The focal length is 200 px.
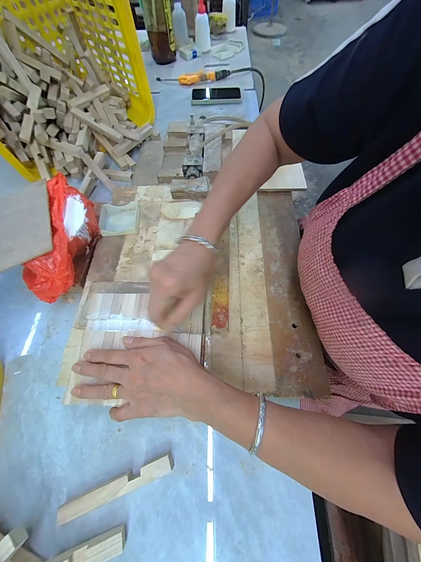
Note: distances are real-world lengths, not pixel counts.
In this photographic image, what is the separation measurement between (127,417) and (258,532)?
0.225 metres

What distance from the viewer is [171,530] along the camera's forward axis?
25.6 cm

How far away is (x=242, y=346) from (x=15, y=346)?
411 mm

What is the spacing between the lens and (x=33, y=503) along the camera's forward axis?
272 mm

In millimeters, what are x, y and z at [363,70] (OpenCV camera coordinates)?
(130, -179, 169)

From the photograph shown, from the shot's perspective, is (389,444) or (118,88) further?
(118,88)

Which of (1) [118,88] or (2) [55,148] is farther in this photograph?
(1) [118,88]

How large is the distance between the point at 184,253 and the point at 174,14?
117.7cm

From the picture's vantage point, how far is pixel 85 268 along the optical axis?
380 millimetres

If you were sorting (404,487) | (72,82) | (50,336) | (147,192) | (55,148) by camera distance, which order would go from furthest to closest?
(72,82), (55,148), (147,192), (50,336), (404,487)

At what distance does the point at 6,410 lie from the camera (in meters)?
0.321

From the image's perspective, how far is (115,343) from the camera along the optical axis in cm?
28.1

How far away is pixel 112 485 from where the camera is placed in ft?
0.872

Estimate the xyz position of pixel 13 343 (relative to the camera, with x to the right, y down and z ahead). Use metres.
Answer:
(-0.363, 0.116, 0.366)

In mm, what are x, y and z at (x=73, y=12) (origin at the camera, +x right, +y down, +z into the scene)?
(-369, -724, 536)

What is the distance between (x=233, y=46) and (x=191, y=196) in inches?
36.44

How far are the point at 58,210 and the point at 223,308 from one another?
0.335 metres

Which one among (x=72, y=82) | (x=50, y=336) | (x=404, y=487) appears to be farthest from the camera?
(x=72, y=82)

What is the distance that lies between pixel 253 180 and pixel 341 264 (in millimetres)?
156

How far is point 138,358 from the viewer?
0.241 m

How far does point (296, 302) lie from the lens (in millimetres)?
361

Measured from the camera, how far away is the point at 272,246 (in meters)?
0.413

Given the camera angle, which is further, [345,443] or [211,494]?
[211,494]
